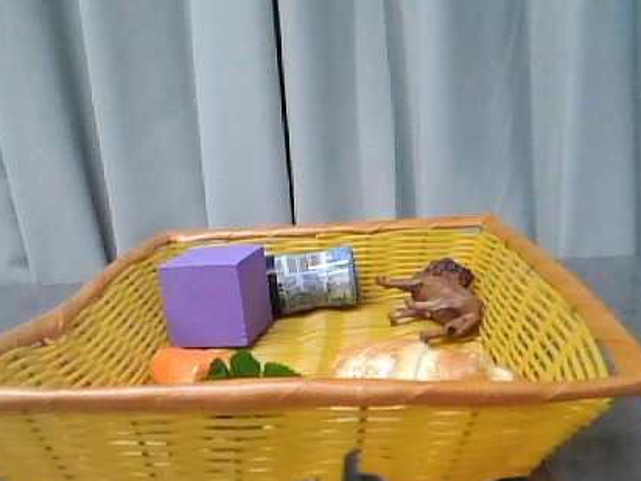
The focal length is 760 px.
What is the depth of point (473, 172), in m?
0.74
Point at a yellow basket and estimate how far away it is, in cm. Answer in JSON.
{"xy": [53, 402], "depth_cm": 27.3}
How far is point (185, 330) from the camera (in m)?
0.53
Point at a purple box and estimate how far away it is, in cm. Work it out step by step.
Position in the image: (215, 288)
Opposite edges: (163, 304), (268, 290)
Apparent size = √((268 − 163)² + (304 − 290)²) = 106 px
Physical size ≈ 7.7 cm
Distance from the camera = focal length × physical size / apparent size = 760 × 7.7 / 106 = 55.2 cm
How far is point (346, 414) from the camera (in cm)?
27.6
